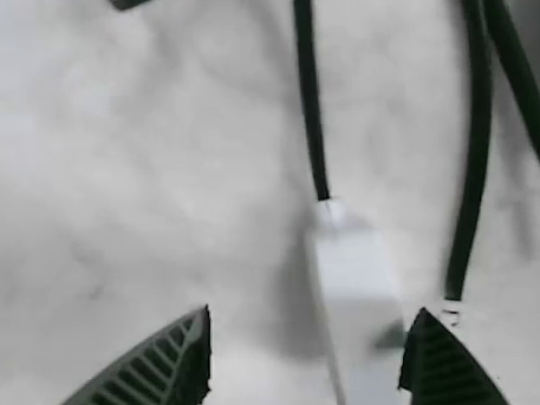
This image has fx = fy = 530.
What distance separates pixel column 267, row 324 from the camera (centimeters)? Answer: 16.5 centimeters
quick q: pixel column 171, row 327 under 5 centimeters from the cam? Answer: No
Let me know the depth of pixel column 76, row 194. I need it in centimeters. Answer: 15.4 centimeters
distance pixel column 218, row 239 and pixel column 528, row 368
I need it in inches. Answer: 4.1 inches
